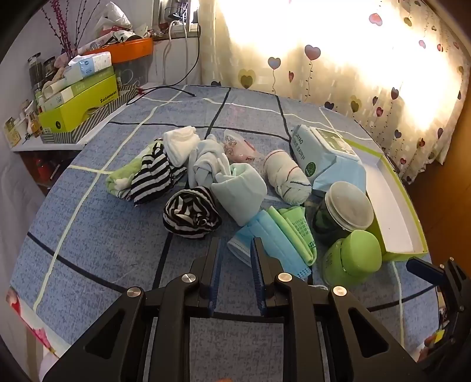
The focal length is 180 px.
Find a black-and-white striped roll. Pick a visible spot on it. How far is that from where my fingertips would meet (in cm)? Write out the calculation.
Where the fingertips would meet: pixel (233, 244), depth ≈ 13.1 cm
Black-and-white striped roll: pixel (190, 212), depth ≈ 19.1 cm
Forward = object depth - fingertip depth = 19.1 - 13.1 = 6.0 cm
Right of the fingertips ≈ -4.7 cm
Down from the fingertips ≈ -1.8 cm
Total distance = √(forward² + right² + down²) = √(6.0² + (-4.7)² + (-1.8)²) = 7.8 cm
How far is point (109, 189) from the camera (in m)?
0.21
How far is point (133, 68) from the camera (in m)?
0.48
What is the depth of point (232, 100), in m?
0.46
